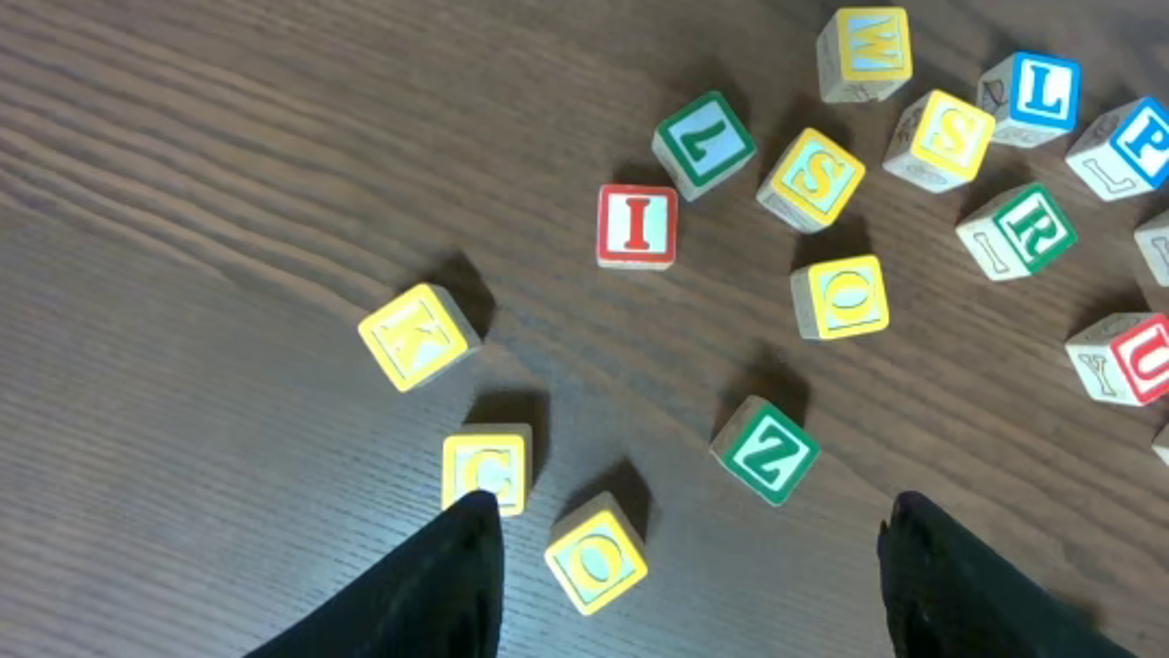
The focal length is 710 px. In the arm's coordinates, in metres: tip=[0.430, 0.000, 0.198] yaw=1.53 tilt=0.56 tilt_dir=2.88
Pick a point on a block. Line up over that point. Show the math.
Block: at (598, 565)
Going straight down, the gripper lands at: (618, 407)
Offset right in the picture ≈ -0.008 m
Offset up in the picture ≈ -0.056 m
Picture right, in the arm's axes = (cos(yaw), sin(yaw)) = (cos(1.53), sin(1.53)) = (0.041, 0.999)
Picture up, in the arm's axes = (-sin(yaw), cos(yaw)) = (-0.999, 0.041)
Move = offset right × picture right + offset up × picture up = -0.008 × (0.041, 0.999) + (-0.056) × (-0.999, 0.041) = (0.056, -0.010) m
Target = tip + move = (0.430, 0.000) + (0.056, -0.010) = (0.486, -0.010) m
Distance to move = √(0.056² + (-0.010)²) = 0.057 m
Lined up already (within 0.02 m)? 0.057 ≥ 0.02, so no
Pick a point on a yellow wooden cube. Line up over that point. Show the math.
Yellow wooden cube: at (418, 335)
Going straight down, the gripper lands at: (618, 407)
Offset right in the picture ≈ -0.076 m
Offset up in the picture ≈ 0.029 m
Picture right, in the arm's axes = (cos(yaw), sin(yaw)) = (cos(1.53), sin(1.53)) = (0.041, 0.999)
Picture up, in the arm's axes = (-sin(yaw), cos(yaw)) = (-0.999, 0.041)
Move = offset right × picture right + offset up × picture up = -0.076 × (0.041, 0.999) + 0.029 × (-0.999, 0.041) = (-0.032, -0.075) m
Target = tip + move = (0.430, 0.000) + (-0.032, -0.075) = (0.398, -0.075) m
Distance to move = √((-0.032)² + (-0.075)²) = 0.082 m
Lined up already (within 0.02 m)? 0.082 ≥ 0.02, so no
